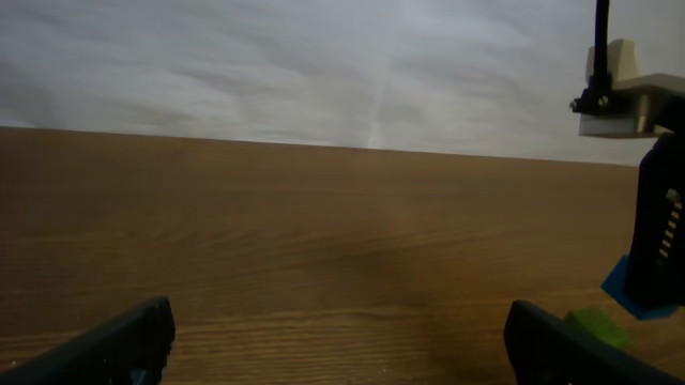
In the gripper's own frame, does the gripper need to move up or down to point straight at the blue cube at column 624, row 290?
down
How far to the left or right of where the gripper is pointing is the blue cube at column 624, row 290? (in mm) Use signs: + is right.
+165
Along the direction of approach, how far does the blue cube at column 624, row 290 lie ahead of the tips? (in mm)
97
